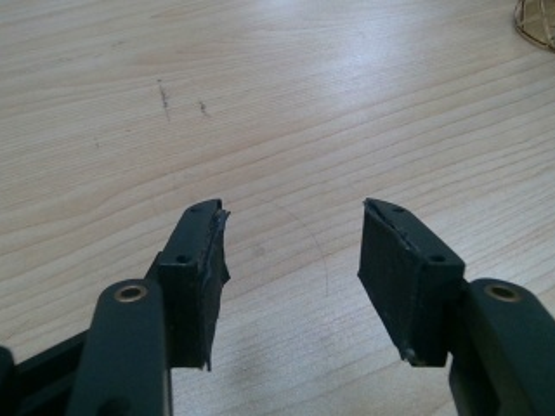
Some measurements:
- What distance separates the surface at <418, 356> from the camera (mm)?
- 81 mm.
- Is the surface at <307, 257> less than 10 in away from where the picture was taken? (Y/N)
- Y.
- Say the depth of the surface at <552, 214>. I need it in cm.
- 17.5 cm.
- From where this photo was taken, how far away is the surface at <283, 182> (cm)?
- 18.8 cm.
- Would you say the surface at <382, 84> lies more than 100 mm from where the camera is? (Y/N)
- Y.
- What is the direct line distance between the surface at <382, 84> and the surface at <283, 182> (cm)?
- 9.5 cm.
